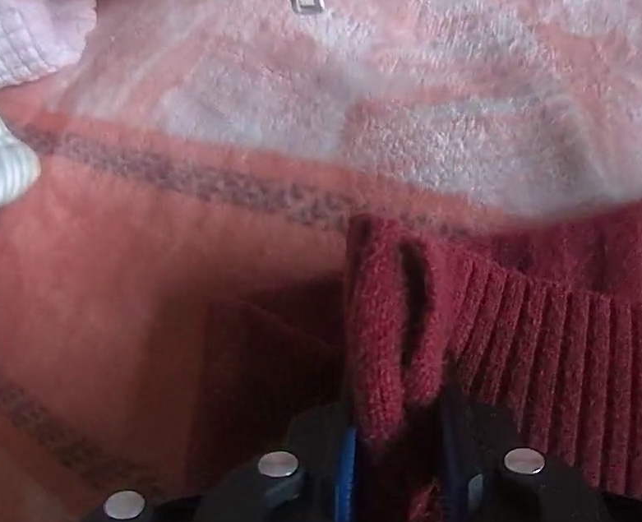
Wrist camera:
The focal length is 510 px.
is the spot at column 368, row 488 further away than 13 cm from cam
No.

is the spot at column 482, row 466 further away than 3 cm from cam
Yes.

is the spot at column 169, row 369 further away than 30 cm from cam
No.

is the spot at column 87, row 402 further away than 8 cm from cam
Yes.

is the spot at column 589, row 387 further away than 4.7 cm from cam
Yes.

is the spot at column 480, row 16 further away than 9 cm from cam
Yes.

